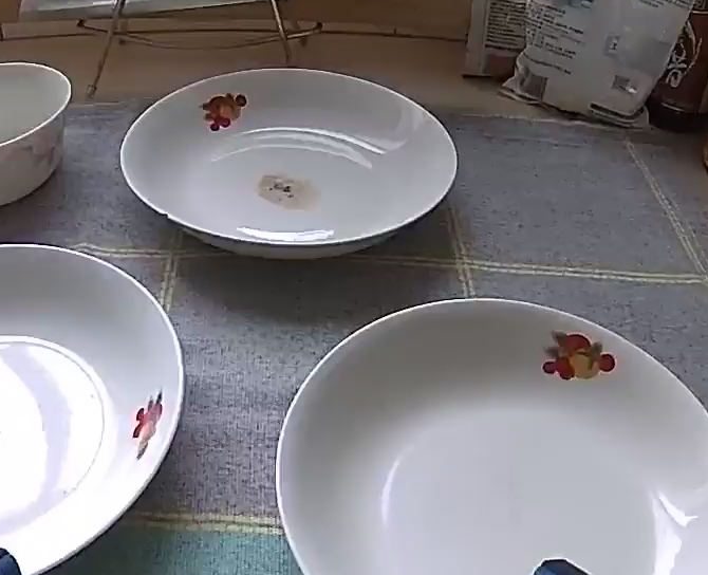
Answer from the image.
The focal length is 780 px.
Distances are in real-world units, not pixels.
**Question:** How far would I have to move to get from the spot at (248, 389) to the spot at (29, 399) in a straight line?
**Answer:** 0.094 m

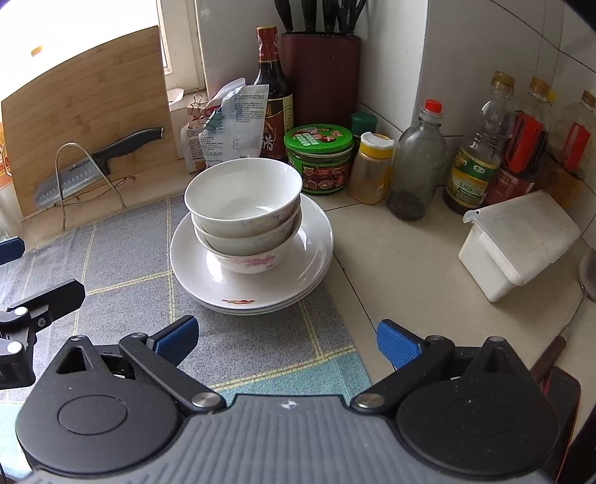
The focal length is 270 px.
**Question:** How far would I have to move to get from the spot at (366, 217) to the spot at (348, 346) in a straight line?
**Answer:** 0.199 m

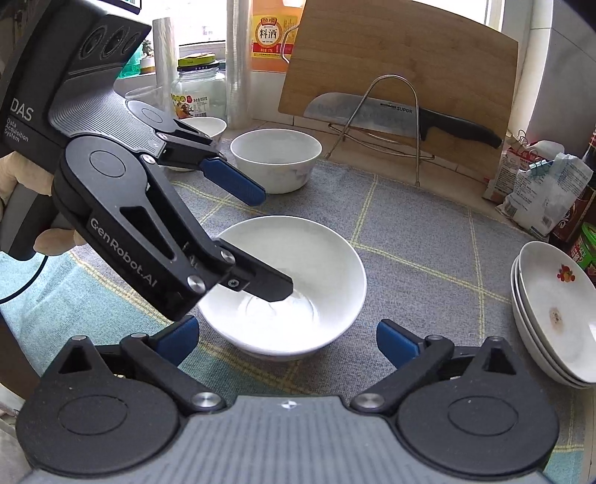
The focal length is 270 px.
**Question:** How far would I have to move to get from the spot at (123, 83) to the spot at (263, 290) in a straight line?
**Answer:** 0.809 m

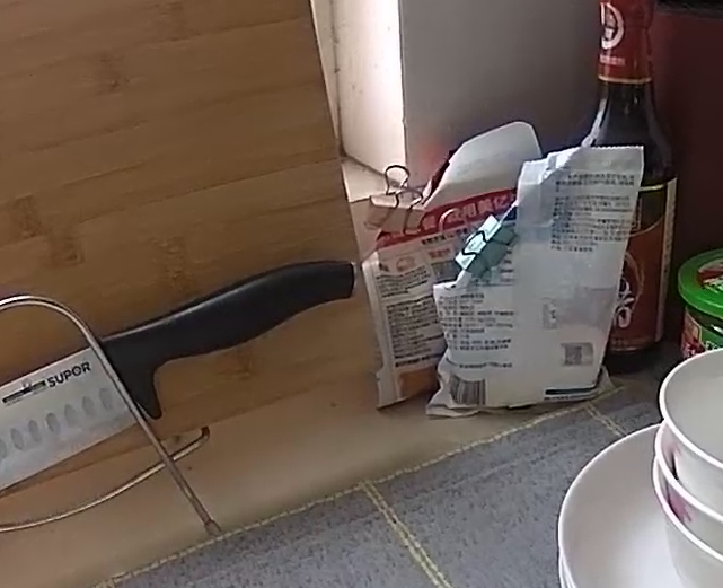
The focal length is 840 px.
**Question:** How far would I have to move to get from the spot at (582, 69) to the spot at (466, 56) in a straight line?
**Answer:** 0.085 m

